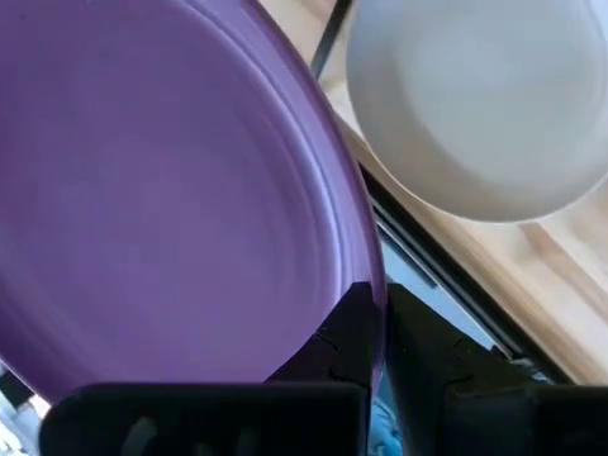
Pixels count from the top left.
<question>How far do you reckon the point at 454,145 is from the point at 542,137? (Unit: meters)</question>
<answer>0.069m</answer>
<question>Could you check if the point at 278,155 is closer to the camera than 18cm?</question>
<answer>Yes</answer>
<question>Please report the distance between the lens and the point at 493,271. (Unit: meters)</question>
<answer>0.362m</answer>
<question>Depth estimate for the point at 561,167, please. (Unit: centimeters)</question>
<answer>26.3cm</answer>
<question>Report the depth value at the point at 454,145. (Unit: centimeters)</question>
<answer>32.0cm</answer>
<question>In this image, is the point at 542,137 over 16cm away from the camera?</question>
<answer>Yes</answer>
